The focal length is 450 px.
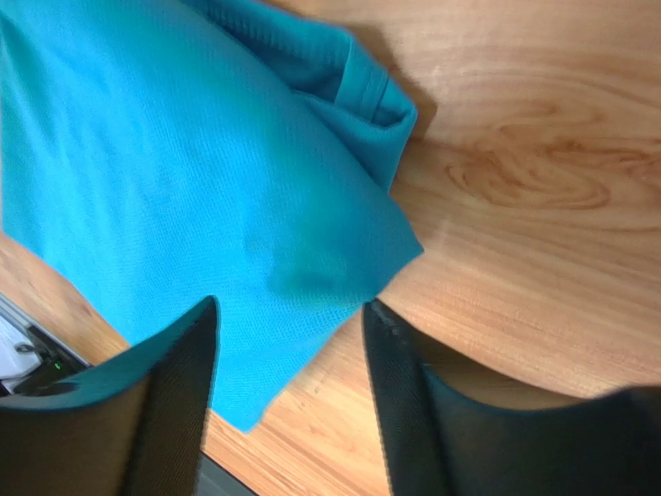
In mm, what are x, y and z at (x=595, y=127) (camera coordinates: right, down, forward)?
(71, -32, 124)

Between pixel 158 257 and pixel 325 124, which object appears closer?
pixel 325 124

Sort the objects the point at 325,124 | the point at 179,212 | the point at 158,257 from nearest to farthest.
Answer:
the point at 325,124
the point at 179,212
the point at 158,257

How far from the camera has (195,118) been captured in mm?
151

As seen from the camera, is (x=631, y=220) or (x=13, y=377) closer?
(x=631, y=220)

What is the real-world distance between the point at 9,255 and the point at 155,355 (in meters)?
0.53

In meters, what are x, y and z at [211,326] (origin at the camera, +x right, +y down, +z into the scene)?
(-0.037, 0.024, 0.134)

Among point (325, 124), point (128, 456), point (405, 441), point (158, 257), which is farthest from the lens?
point (158, 257)

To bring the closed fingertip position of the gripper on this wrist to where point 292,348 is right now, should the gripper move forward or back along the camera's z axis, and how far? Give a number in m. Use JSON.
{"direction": "forward", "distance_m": 0.048}

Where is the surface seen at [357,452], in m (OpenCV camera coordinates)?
(0.016, 0.125, 0.273)

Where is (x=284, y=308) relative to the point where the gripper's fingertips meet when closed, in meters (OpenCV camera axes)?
(-0.006, 0.007, 0.025)

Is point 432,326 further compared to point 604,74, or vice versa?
point 432,326

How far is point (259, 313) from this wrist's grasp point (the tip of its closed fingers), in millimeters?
41

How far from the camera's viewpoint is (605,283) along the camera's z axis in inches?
5.65

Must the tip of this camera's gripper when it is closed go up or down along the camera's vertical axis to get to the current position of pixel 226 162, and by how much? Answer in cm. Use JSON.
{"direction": "up", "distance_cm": 4.7}

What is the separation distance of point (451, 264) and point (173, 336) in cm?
10.7

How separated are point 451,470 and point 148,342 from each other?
0.07 m

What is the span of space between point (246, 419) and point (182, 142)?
0.528 feet

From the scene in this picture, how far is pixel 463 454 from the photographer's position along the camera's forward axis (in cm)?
6.4

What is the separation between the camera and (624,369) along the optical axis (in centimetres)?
15.4

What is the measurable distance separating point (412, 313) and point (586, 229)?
3.02 inches

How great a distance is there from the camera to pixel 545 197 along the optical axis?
14.0 centimetres

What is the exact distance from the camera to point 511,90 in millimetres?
131

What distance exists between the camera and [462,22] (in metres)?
0.13

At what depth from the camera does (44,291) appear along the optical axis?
0.49 meters

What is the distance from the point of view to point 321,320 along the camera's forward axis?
0.559 feet
